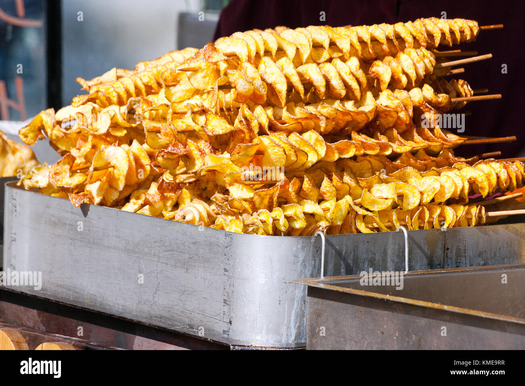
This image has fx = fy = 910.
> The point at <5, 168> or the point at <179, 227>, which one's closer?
Looking at the point at <179, 227> and the point at <5, 168>, what sits nearer the lens is the point at <179, 227>.
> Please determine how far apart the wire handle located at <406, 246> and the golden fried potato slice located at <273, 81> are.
In the real scene, the wire handle located at <406, 246> and the golden fried potato slice located at <273, 81> are separated by 9.4 inches, point to point.
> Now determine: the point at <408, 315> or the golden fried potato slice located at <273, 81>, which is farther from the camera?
Between the point at <408, 315> and the golden fried potato slice located at <273, 81>, the object deeper in the scene is the golden fried potato slice located at <273, 81>.
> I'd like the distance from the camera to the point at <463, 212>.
The scene depth at the point at <463, 212> is 43.3 inches.
